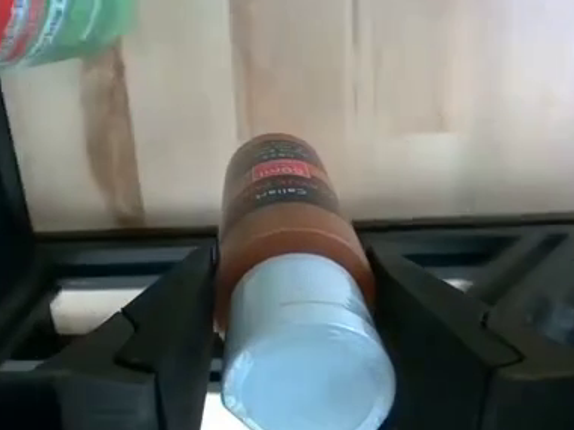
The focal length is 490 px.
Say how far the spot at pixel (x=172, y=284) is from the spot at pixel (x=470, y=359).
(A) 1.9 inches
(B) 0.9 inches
A
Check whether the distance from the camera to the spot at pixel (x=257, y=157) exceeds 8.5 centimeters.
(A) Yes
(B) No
A
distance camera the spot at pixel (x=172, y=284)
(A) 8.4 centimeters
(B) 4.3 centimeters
A
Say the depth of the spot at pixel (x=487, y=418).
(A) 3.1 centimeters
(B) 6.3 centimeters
B
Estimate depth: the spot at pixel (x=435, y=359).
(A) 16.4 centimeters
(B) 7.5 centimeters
B
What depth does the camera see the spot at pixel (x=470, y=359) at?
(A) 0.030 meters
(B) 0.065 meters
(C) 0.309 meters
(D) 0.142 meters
B
